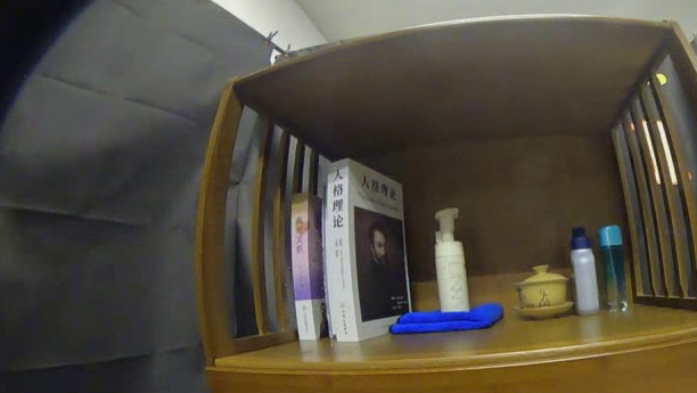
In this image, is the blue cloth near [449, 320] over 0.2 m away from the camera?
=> yes
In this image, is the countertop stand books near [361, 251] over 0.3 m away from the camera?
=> yes
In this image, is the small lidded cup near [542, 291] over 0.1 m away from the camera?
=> yes
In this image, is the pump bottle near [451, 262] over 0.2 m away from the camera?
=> yes
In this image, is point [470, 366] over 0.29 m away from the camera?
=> no
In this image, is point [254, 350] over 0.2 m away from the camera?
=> yes
